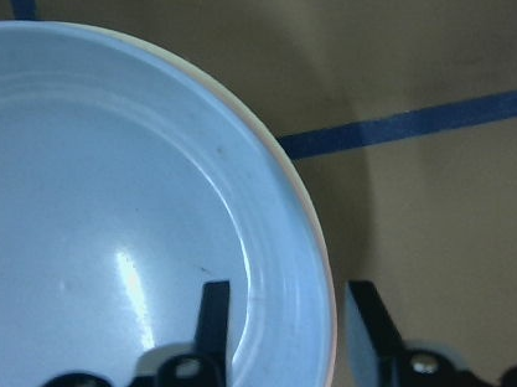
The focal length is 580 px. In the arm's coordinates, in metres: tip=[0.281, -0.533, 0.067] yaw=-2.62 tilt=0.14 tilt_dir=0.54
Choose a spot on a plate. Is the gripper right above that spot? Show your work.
Plate: at (53, 180)
Where the gripper would land: (296, 260)
Gap right in the image ≈ -0.095 m
Gap up in the image ≈ 0.025 m
Image right, in the arm's axes = (cos(yaw), sin(yaw)) = (cos(-2.62), sin(-2.62)) = (-0.867, -0.498)
Image up, in the arm's axes = (-sin(yaw), cos(yaw)) = (0.498, -0.867)
Move = gap right × image right + gap up × image up = -0.095 × (-0.867, -0.498) + 0.025 × (0.498, -0.867) = (0.095, 0.026) m
Target = tip + move = (0.281, -0.533) + (0.095, 0.026) = (0.376, -0.507) m
Length of the move = √(0.095² + 0.026²) = 0.098 m
Lined up (within 0.02 m)? 0.098 ≥ 0.02, so no
